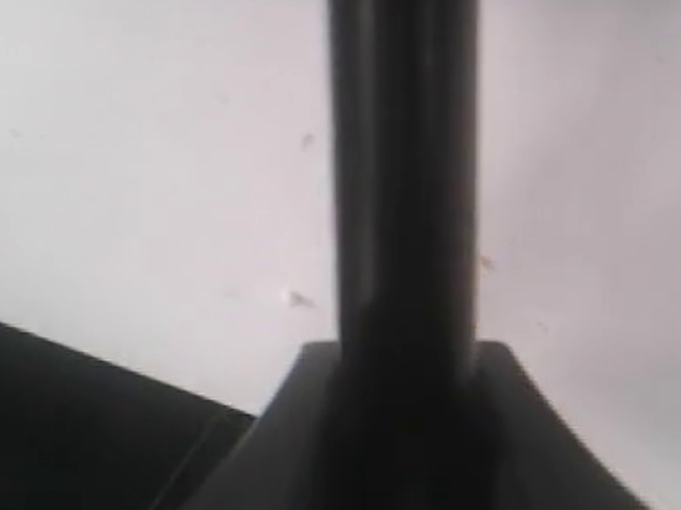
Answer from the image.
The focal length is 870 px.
camera depth of pixel [365, 393] (cm):
10.0
lens-to-pixel [415, 468] distance (cm):
9.9
pixel [384, 473] ↔ pixel [228, 491] distance (cm):
2.3
pixel [278, 486] depth value (cm):
8.2
pixel [201, 370]–pixel [365, 393] distance (cm):
8.8
Euclidean pixel [415, 468]–pixel [278, 486] (cm):
2.2
depth of pixel [384, 473] (cm):
10.0
pixel [614, 265] vs pixel [228, 491] closest:
pixel [228, 491]
